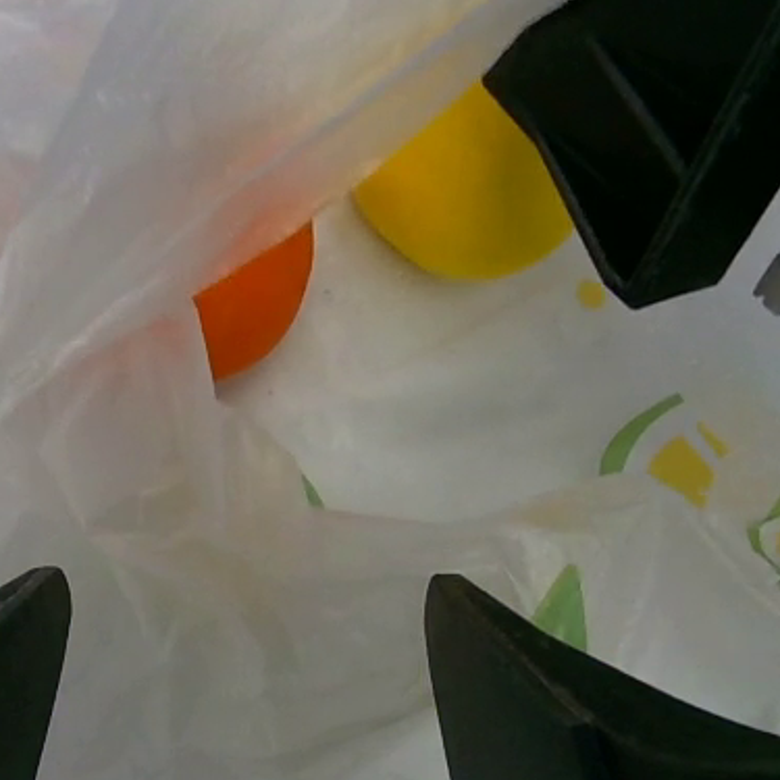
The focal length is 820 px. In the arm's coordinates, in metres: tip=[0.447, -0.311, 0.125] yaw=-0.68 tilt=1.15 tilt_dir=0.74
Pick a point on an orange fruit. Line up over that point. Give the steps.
Orange fruit: pixel (250, 306)
Where the gripper would land: (160, 626)
Gap right in the image ≈ 0.021 m
Gap up in the image ≈ 0.095 m
Image right, in the arm's axes = (cos(yaw), sin(yaw)) = (cos(-0.68), sin(-0.68)) = (0.778, -0.629)
Image up, in the arm's axes = (-sin(yaw), cos(yaw)) = (0.629, 0.778)
Move = gap right × image right + gap up × image up = 0.021 × (0.778, -0.629) + 0.095 × (0.629, 0.778) = (0.076, 0.061) m
New position = tip + move = (0.447, -0.311) + (0.076, 0.061) = (0.523, -0.250) m
Length of the move = √(0.076² + 0.061²) = 0.097 m
Lined up before moving (within 0.02 m)? 0.097 ≥ 0.02, so no
